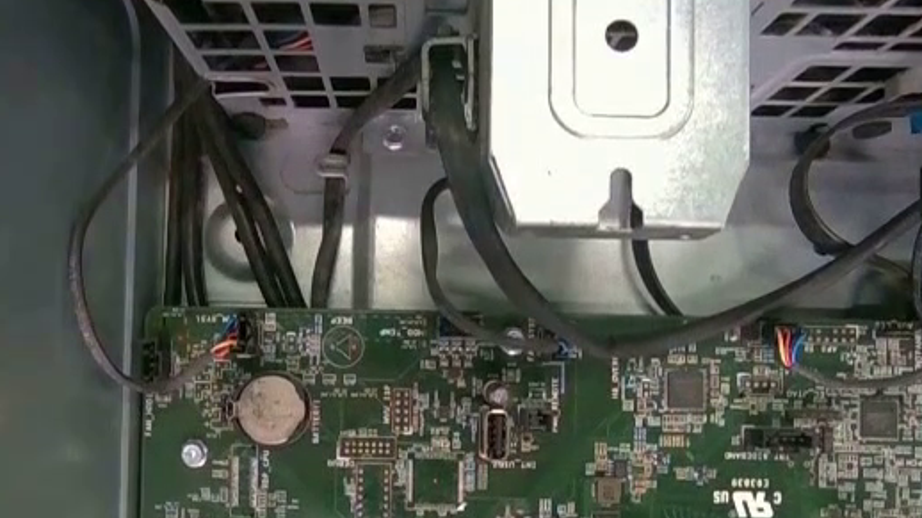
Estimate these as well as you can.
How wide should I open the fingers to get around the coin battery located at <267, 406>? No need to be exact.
Around 2 centimeters, I'd say.
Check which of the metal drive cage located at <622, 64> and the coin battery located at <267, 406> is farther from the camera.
That's the coin battery.
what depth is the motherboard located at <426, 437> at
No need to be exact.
Estimated at 21 centimeters.
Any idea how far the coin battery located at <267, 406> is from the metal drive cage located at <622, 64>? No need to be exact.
roughly 13 centimeters
